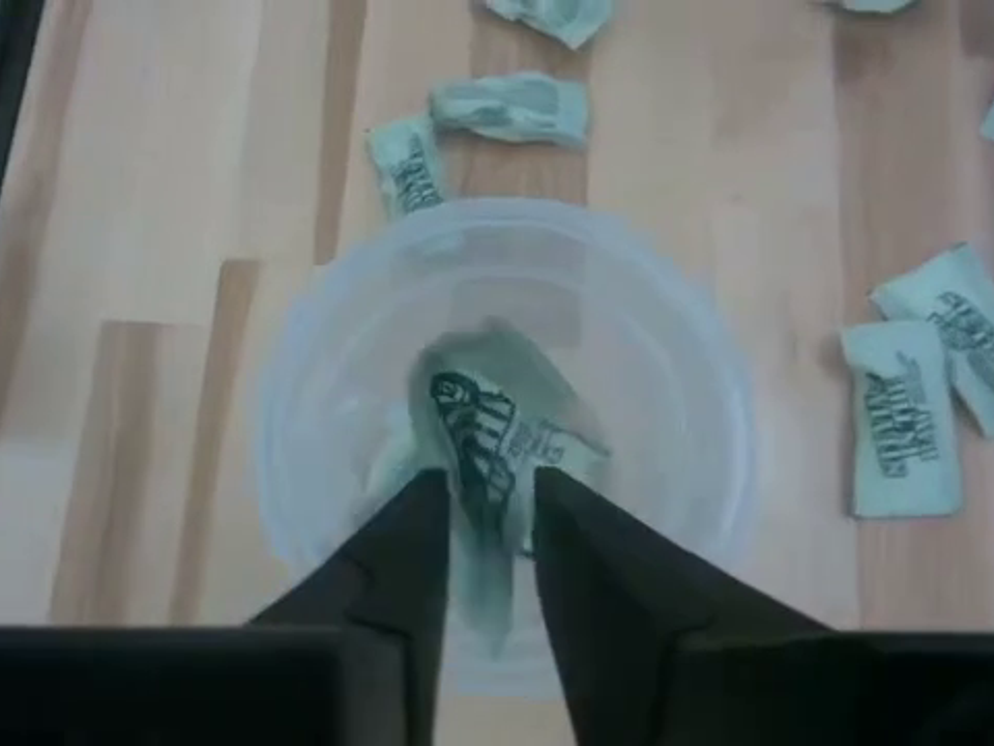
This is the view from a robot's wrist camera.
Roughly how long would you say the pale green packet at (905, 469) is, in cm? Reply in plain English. End to end, the pale green packet at (905, 469) spans about 6.3 cm.
